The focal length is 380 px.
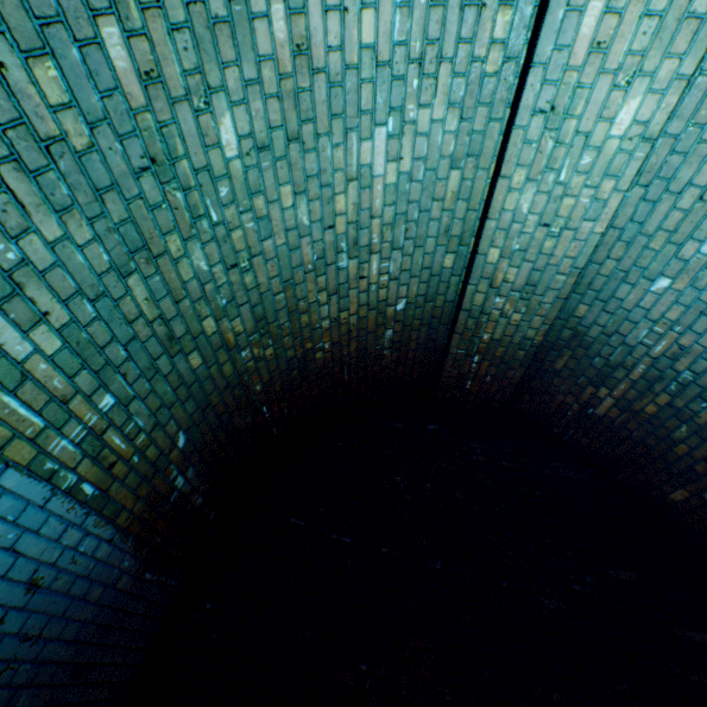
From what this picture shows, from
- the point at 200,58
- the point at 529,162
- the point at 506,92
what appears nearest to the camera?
the point at 200,58

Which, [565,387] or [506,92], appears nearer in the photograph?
[506,92]

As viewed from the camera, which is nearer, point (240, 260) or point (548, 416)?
point (240, 260)

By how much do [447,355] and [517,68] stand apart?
2.51m

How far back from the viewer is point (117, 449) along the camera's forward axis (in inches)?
85.1

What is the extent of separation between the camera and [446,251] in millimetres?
3127

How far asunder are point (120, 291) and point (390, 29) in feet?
6.29

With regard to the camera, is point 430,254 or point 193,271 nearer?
point 193,271

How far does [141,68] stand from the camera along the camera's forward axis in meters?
1.53

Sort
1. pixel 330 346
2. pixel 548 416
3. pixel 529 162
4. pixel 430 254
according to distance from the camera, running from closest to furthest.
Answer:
pixel 529 162 < pixel 430 254 < pixel 330 346 < pixel 548 416

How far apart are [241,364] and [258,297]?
58cm

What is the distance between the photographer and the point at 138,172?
1713 mm

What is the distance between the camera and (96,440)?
2.01m

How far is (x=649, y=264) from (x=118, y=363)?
3.52m

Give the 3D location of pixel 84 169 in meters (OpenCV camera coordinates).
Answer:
(-1.07, -0.74, 1.54)

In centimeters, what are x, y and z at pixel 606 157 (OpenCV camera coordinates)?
(156, -121, 227)

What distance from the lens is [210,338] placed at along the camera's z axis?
101 inches

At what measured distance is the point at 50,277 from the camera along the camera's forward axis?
61.4 inches

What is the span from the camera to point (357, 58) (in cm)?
199

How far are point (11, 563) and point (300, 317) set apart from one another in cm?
215

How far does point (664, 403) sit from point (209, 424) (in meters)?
3.81

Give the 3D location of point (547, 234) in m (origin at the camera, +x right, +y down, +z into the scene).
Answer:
(1.42, -0.87, 2.73)

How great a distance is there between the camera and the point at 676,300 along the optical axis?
8.98 ft
